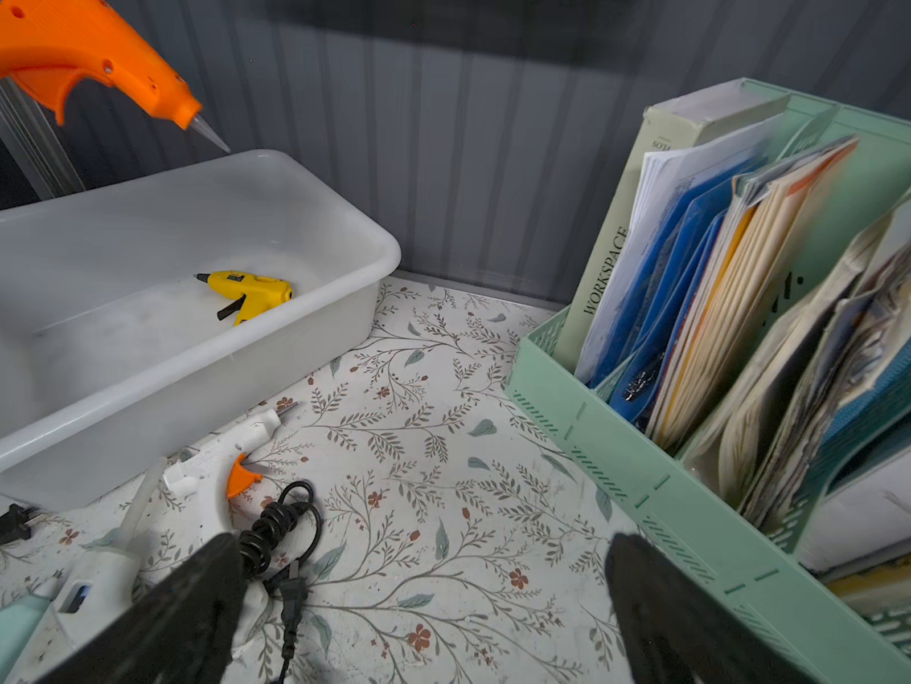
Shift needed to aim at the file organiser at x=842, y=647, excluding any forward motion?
right 26.8cm / down 19.5cm
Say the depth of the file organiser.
25.2cm
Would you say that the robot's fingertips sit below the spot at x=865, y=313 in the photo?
yes
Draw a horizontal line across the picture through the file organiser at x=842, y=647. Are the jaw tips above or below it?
above
